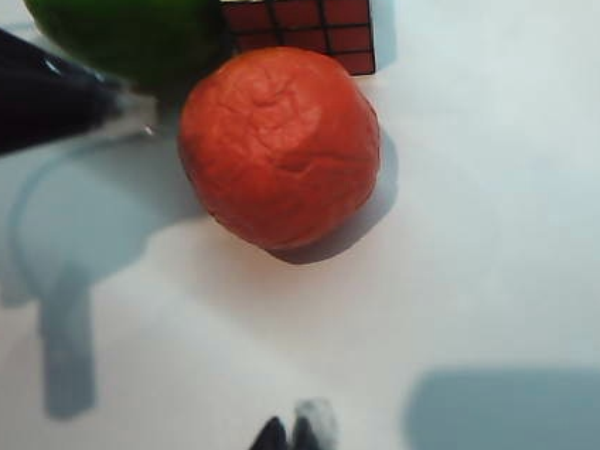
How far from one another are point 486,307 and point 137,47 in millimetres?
167

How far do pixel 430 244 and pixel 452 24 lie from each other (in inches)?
4.14

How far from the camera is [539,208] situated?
255 millimetres

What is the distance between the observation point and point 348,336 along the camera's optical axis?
0.252m

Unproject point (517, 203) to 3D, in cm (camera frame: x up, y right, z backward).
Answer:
(0.9, 8.9, -25.7)

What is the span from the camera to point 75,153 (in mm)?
294

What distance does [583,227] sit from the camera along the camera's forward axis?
25.0 centimetres

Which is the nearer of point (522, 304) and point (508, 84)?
point (522, 304)

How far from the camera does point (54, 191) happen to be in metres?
0.290

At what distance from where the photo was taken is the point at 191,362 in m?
0.258

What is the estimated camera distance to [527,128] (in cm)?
26.6

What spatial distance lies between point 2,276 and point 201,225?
84 mm

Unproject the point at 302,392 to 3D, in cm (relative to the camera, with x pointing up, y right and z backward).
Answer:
(-6.3, 0.1, -24.9)

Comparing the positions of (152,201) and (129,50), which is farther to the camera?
(152,201)

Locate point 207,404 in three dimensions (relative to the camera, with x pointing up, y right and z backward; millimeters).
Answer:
(-67, -35, -253)

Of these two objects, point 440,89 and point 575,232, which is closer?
point 575,232

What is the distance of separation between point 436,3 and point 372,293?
14.0 cm

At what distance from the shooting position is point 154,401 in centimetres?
25.6

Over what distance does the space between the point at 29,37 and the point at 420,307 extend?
0.739 feet

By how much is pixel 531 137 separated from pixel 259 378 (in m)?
0.148

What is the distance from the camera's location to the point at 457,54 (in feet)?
0.923
